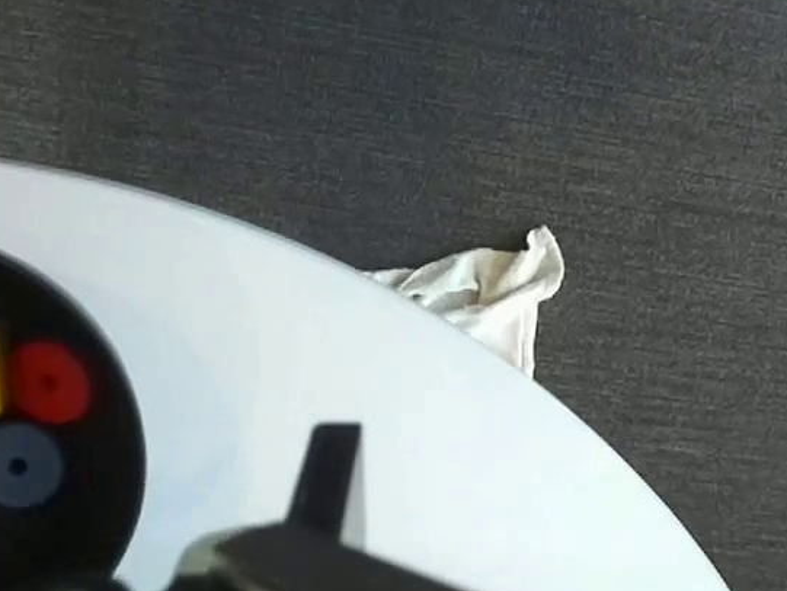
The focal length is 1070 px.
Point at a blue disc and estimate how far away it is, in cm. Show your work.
Position in the image: (18, 463)
Edge pixels: (17, 422), (17, 507)
Span in the image = 507 - 422 = 85 px
Physical span ≈ 3.6 cm
Depth = focal length * physical span / span in the image = 1070 * 3.6 / 85 = 45.3 cm
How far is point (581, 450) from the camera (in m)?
0.489
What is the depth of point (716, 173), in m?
1.212
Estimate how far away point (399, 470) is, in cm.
47.8
